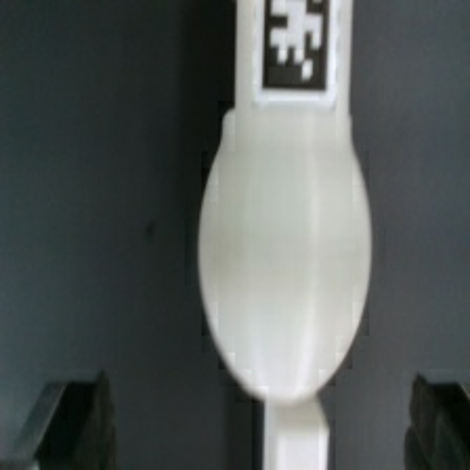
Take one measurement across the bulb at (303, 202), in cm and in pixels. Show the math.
Real size ≈ 5.3 cm
Edge pixels: (204, 202), (366, 202)
Apparent size = 366 - 204 = 162 px
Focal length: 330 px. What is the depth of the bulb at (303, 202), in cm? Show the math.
Depth = focal length * real size / apparent size = 330 * 5.3 / 162 = 10.8 cm
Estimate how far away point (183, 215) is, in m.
0.149
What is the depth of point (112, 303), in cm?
15.1
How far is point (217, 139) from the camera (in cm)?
14.6
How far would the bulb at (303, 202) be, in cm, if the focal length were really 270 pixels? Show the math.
Depth = focal length * real size / apparent size = 270 * 5.3 / 162 = 8.8 cm
